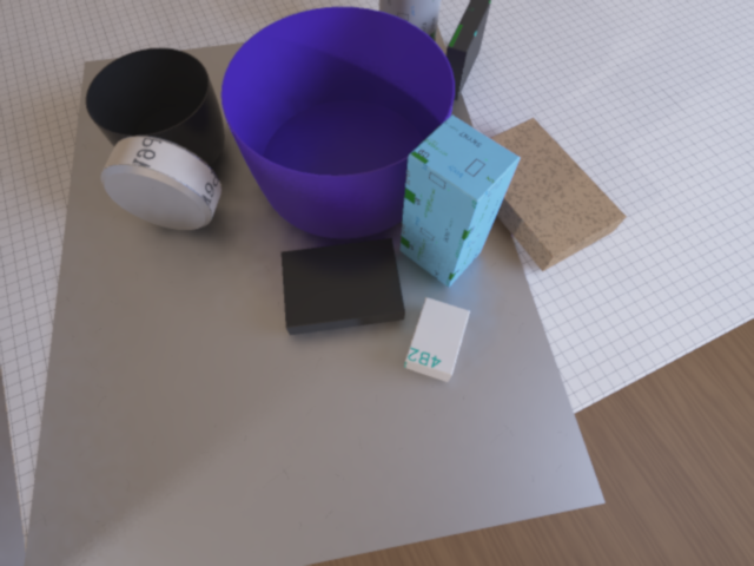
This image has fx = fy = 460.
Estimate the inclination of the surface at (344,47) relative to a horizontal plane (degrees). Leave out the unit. 86
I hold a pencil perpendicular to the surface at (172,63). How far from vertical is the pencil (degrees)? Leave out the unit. 89
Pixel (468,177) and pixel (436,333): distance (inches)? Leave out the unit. 4.8
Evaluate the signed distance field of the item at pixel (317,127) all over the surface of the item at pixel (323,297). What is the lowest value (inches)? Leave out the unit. 0.5
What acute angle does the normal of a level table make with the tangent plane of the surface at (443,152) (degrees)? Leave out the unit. 90
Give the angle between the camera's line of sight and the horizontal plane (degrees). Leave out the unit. 65
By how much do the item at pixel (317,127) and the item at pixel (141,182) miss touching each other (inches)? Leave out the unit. 1.0
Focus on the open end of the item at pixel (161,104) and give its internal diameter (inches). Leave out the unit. 4.0
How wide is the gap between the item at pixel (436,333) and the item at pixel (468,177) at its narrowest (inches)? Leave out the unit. 0.9
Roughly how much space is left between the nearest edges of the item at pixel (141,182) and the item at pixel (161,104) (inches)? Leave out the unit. 0.4
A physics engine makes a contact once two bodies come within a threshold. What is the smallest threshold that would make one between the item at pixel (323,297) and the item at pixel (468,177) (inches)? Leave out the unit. 0.3
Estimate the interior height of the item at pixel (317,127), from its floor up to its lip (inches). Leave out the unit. 3.7
